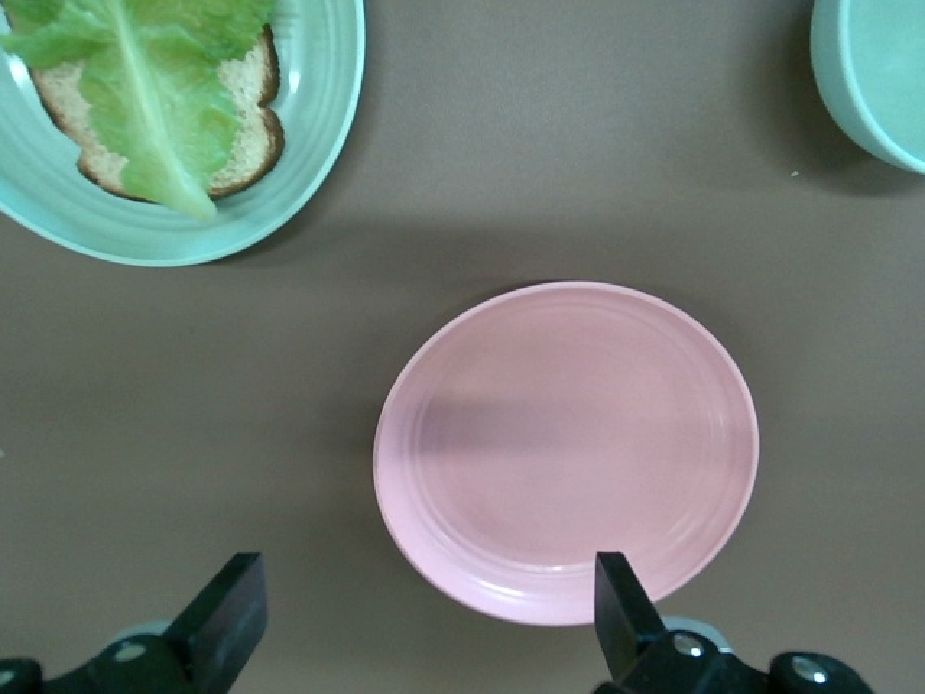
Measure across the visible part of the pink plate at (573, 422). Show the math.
Real size ≈ 19.6 cm
Edges: (384, 514), (746, 390)
Size in pixels = √((746 − 384)² + (514 − 390)²) = 383 px
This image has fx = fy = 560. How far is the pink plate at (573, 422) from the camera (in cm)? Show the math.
Distance from the camera = focal length × real size / size in pixels = 560 × 19.6 / 383 = 28.7 cm
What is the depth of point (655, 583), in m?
0.31
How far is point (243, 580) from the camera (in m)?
0.14
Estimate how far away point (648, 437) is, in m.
0.31
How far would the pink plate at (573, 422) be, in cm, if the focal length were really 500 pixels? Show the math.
Distance from the camera = focal length × real size / size in pixels = 500 × 19.6 / 383 = 25.6 cm
